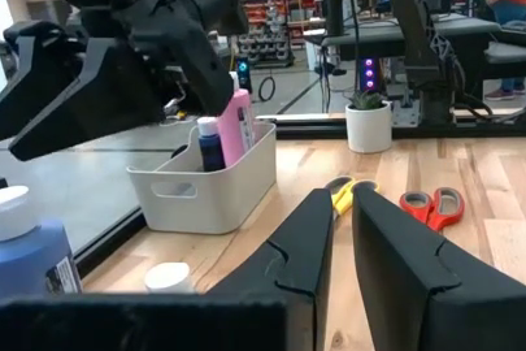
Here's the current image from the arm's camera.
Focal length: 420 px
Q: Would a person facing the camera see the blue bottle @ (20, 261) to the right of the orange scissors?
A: yes
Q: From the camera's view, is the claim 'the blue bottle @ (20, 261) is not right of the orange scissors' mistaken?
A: no
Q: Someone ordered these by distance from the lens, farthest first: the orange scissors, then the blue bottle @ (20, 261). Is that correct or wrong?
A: correct
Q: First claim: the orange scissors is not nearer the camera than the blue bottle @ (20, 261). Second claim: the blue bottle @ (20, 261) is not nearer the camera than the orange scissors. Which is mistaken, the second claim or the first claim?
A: the second claim
